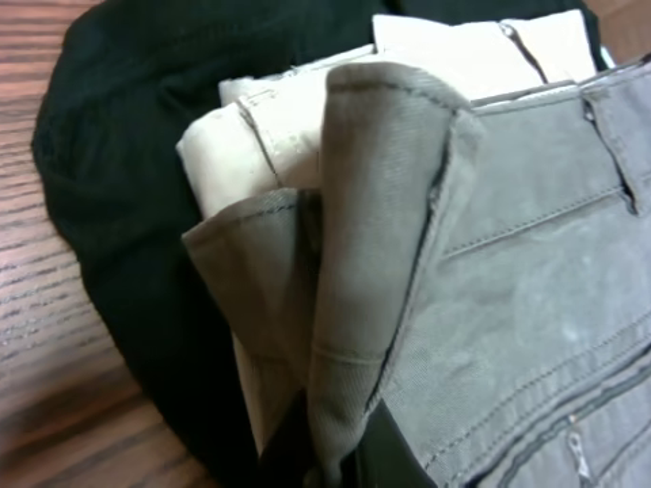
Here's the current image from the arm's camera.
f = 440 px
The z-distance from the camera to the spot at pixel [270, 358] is 9 cm.
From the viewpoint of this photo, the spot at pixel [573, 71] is 20 cm away.
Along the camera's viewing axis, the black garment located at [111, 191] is 13 cm out.
